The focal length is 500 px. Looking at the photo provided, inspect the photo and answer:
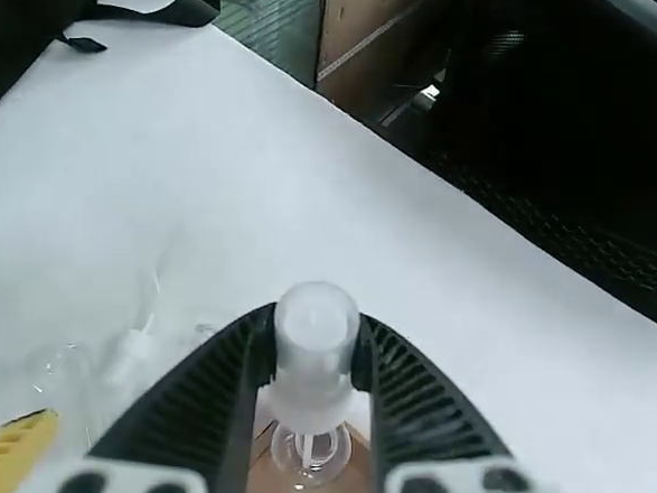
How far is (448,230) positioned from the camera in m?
0.472

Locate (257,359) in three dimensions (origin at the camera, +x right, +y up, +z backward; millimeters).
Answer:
(-17, -27, -120)

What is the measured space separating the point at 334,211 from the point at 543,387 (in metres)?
0.230

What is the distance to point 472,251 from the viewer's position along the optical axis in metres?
0.461

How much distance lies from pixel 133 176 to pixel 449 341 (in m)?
0.312

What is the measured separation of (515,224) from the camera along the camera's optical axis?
0.495 metres

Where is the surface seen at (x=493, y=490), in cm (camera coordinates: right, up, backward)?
(2.4, -3.6, -7.4)

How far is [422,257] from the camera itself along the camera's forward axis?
45.2cm

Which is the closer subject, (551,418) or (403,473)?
(403,473)

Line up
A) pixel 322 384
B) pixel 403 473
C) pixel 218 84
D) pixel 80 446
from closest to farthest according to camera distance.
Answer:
1. pixel 403 473
2. pixel 322 384
3. pixel 80 446
4. pixel 218 84

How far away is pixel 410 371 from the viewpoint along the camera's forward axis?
108 mm

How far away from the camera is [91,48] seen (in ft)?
1.734

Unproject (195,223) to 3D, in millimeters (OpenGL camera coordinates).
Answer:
(-116, 20, -441)

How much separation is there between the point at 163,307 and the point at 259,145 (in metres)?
0.191

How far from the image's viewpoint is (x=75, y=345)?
14.42 inches

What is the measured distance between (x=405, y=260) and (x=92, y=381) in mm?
263

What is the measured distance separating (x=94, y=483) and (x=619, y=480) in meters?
0.406

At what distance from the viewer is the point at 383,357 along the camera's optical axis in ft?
0.374

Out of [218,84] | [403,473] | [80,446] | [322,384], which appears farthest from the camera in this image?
[218,84]

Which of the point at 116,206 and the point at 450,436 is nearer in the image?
the point at 450,436

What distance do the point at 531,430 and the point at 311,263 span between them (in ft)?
0.704

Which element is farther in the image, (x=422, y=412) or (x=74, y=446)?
(x=74, y=446)

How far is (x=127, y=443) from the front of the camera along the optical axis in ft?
0.275
